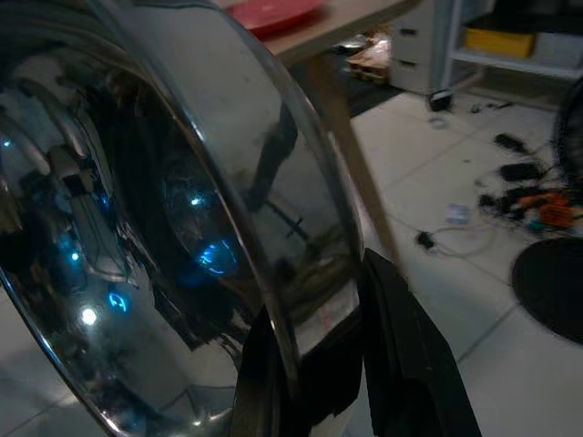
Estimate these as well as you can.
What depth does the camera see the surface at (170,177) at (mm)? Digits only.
143
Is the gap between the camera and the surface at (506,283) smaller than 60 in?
yes
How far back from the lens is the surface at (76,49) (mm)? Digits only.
103
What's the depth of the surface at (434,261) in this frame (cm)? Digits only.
101.1
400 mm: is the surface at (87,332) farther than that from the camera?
no
